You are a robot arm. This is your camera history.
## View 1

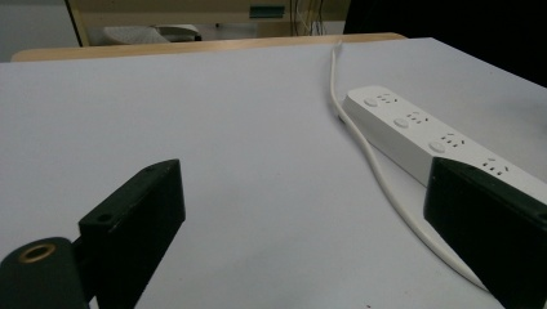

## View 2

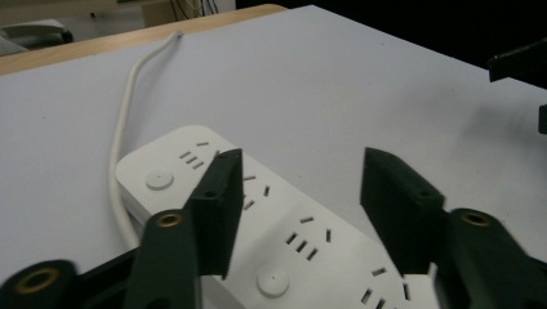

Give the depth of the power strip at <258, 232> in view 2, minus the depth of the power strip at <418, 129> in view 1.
-0.140 m
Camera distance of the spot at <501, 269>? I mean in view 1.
0.070 m
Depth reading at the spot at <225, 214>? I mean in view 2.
0.076 m
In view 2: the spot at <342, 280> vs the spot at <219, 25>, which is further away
The spot at <219, 25>
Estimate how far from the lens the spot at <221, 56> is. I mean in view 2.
0.343 m
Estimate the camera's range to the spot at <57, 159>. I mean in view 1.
0.228 m
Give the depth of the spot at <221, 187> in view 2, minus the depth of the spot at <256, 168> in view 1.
-0.172 m
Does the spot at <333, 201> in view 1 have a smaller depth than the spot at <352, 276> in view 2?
No
